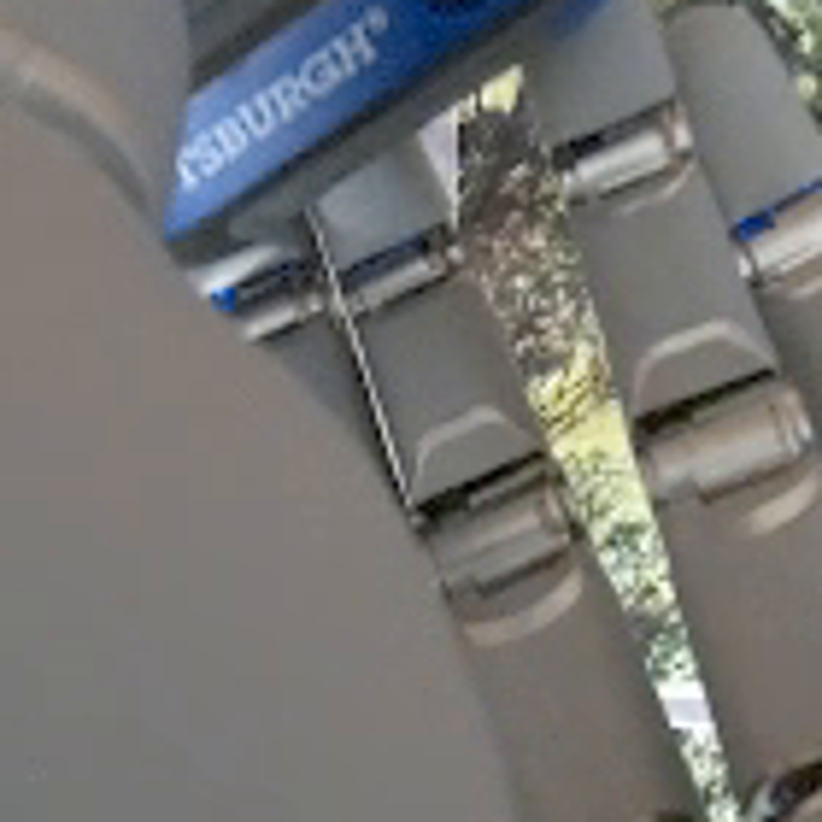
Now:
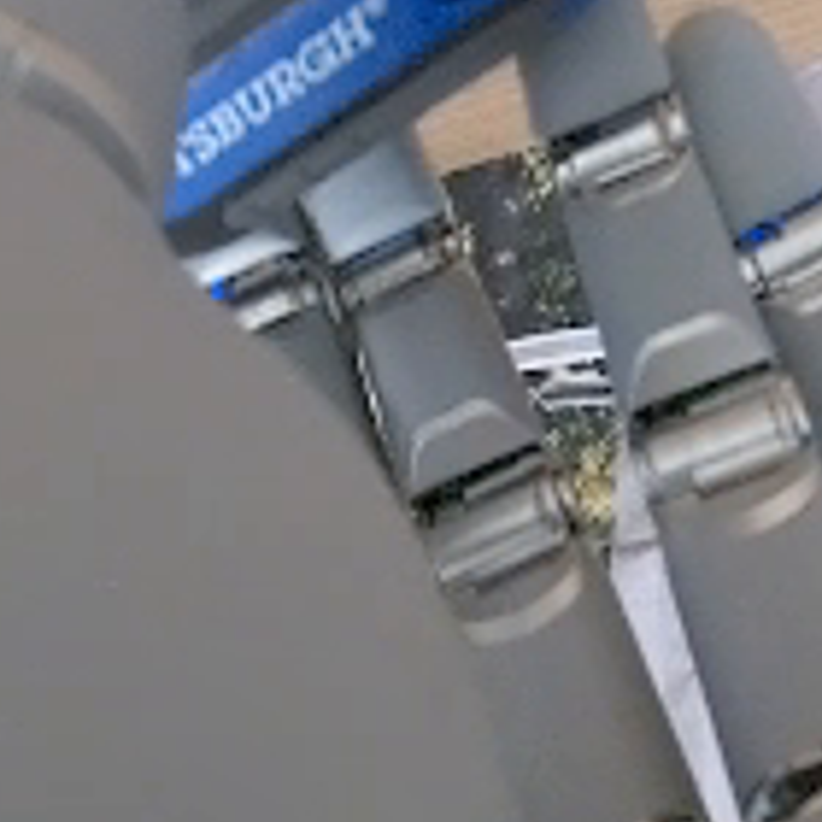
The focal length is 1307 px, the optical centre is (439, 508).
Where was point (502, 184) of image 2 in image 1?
out of view
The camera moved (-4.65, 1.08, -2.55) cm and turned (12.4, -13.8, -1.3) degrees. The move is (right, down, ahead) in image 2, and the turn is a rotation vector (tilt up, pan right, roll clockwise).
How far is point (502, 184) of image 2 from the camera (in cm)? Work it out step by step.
In image 1: out of view, so can't triangulate
Estimated depth ≈ 52.6 cm
